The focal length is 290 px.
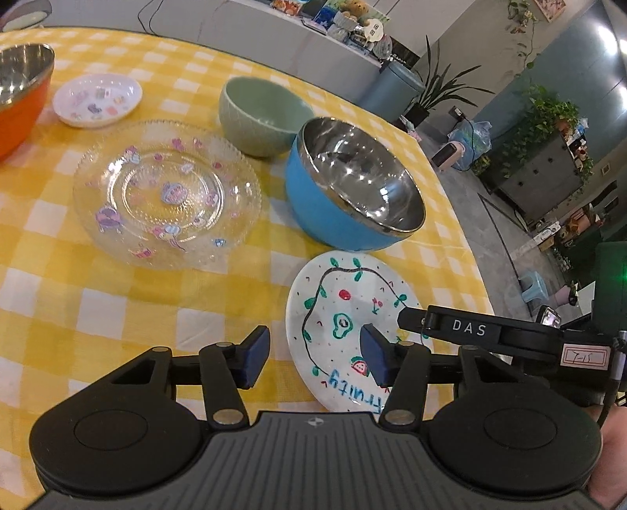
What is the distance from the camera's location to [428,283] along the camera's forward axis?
12.48 inches

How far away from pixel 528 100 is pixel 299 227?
2.618m

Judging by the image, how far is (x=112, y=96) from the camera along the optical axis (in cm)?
21.2

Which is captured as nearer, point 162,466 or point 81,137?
point 162,466

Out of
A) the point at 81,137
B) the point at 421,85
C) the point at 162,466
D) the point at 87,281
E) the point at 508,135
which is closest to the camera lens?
the point at 162,466

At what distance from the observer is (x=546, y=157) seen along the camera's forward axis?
5.960ft

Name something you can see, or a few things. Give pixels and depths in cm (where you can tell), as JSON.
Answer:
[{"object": "small plate", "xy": [98, 98], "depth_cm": 20.1}, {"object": "orange bowl", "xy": [20, 98]}, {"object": "yellow checked cloth", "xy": [118, 314], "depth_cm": 14.5}, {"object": "green bowl", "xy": [263, 114]}, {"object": "blue bowl", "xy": [345, 188]}, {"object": "glass plate", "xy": [165, 192]}]

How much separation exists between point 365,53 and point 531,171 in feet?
5.969

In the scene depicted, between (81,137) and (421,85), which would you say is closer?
(81,137)

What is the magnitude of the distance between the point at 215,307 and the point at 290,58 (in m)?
1.590

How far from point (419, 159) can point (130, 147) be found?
19.25 inches

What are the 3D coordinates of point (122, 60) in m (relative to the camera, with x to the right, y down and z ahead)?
(-0.246, -0.258, 0.247)

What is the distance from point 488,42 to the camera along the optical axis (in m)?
1.311

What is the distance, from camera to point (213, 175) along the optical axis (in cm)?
23.6

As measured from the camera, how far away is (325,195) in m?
0.192

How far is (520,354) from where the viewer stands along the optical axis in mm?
123

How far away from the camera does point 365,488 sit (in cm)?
4.1

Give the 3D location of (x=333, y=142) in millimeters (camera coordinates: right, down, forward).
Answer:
(19, -108, 249)
